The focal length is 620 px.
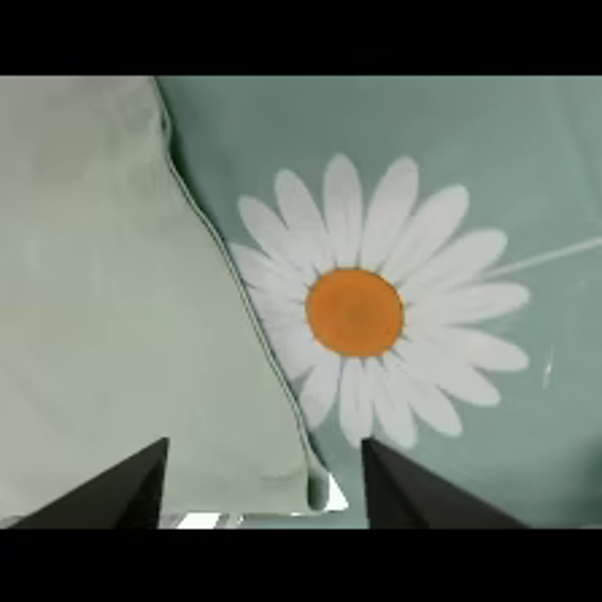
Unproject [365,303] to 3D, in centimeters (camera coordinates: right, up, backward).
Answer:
(2.4, -0.1, -23.0)

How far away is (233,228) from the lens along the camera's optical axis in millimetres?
239

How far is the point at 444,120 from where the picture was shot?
7.79 inches

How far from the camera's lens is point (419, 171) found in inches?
8.08

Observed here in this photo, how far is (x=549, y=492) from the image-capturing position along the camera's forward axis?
0.234m

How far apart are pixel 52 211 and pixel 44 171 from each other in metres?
0.017

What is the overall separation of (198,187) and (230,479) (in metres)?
0.141

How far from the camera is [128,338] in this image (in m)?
0.279

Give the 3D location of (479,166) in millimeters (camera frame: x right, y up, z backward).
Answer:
(55, 42, -199)

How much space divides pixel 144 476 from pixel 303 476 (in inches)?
5.08

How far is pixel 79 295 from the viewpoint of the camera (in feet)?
0.917

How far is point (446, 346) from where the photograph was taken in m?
0.225

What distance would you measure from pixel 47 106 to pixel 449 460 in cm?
21.3

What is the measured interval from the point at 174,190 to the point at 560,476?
180 millimetres

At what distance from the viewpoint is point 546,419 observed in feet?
0.730

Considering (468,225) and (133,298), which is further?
(133,298)

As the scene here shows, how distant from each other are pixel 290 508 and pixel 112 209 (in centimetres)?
15.8

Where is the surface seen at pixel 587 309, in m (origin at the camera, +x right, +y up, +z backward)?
(0.090, -0.003, -0.202)

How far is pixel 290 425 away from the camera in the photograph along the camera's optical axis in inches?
10.53

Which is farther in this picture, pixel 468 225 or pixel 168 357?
pixel 168 357
